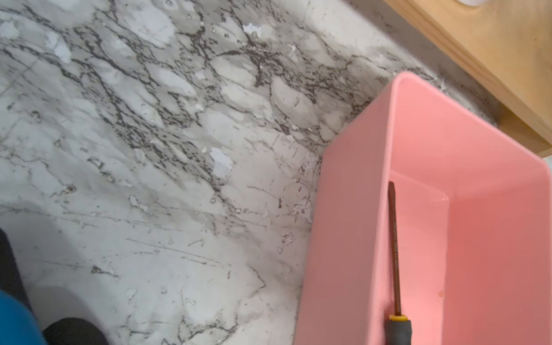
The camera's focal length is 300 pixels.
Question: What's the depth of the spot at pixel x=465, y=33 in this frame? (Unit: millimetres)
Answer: Roughly 194 mm.

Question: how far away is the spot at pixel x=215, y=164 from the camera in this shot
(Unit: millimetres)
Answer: Roughly 195 mm.

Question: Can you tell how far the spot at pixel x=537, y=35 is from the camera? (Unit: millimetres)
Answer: Roughly 237 mm.

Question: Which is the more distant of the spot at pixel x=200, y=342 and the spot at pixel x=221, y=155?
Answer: The spot at pixel x=221, y=155.

